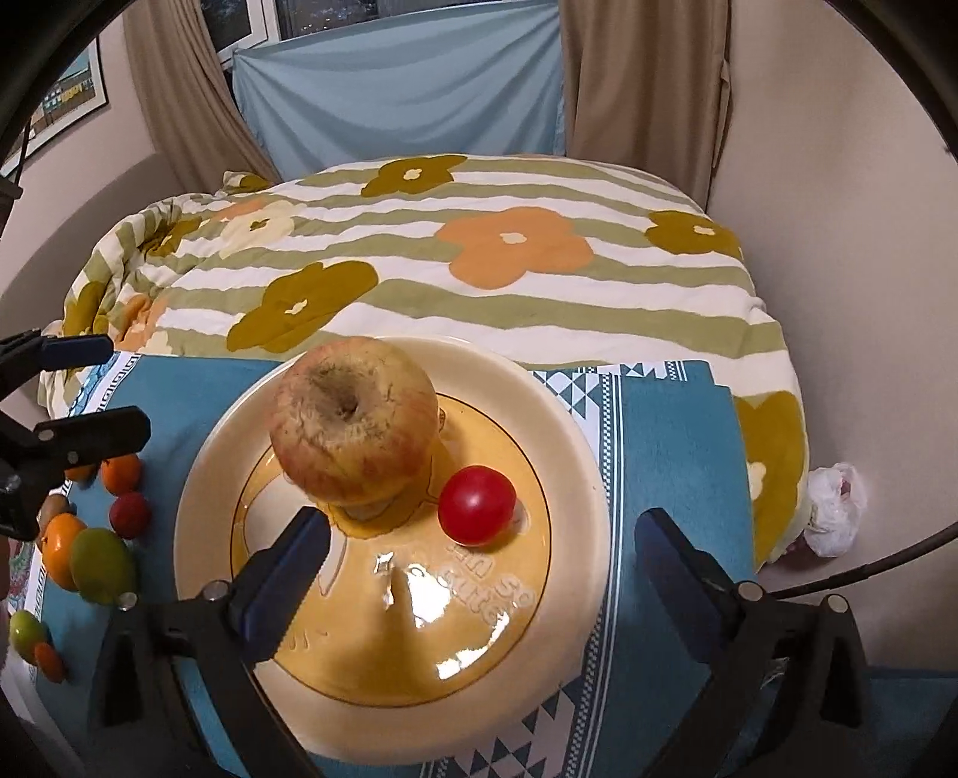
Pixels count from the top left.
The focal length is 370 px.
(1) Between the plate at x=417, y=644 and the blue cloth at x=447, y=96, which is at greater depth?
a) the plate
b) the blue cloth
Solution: b)
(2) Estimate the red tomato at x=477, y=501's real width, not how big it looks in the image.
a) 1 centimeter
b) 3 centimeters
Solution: b)
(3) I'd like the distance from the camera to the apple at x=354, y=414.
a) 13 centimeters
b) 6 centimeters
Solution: a)
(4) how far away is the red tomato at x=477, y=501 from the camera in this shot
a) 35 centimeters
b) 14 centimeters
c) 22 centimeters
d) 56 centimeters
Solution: b)
